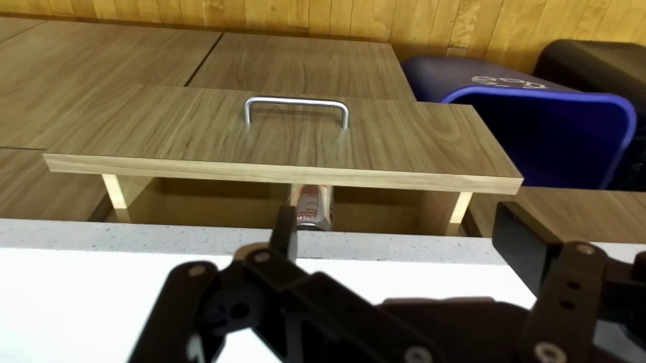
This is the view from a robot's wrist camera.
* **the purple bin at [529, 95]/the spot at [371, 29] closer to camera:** The purple bin at [529, 95].
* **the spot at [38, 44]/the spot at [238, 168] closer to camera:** The spot at [238, 168].
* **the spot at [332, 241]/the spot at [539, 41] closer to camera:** The spot at [332, 241].
